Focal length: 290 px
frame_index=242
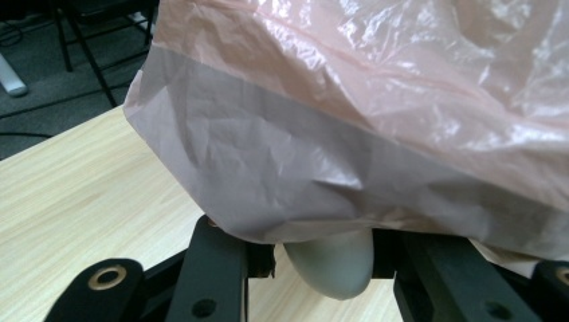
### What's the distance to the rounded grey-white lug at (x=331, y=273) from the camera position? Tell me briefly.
I'd say 7.6 cm.

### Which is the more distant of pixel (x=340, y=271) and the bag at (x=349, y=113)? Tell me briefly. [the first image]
Pixel (x=340, y=271), it's more distant.

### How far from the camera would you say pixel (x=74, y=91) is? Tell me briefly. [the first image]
133.8 cm or so.

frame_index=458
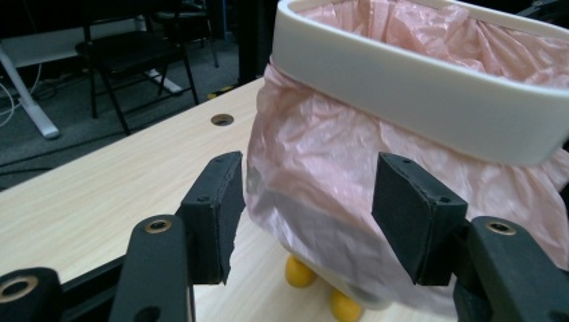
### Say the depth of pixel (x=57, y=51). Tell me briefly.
Pixel (x=57, y=51) sits about 165.7 cm away.

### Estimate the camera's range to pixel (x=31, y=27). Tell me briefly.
161.4 cm, roughly.

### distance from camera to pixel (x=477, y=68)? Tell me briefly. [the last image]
Around 22.8 cm.

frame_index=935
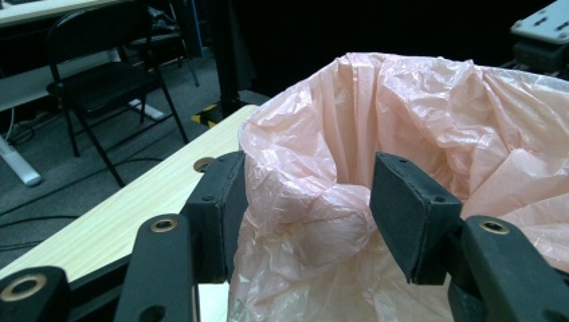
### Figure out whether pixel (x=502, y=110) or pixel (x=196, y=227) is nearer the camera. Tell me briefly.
The nearer one is pixel (x=196, y=227).

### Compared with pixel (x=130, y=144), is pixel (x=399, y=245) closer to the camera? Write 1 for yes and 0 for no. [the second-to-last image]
1

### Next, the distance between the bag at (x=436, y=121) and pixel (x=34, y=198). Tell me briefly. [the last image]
It's about 177.7 cm.

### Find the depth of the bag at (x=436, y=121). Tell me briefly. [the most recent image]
It's roughly 19.8 cm from the lens.

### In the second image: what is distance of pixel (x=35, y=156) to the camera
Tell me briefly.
Somewhere near 140.6 cm.

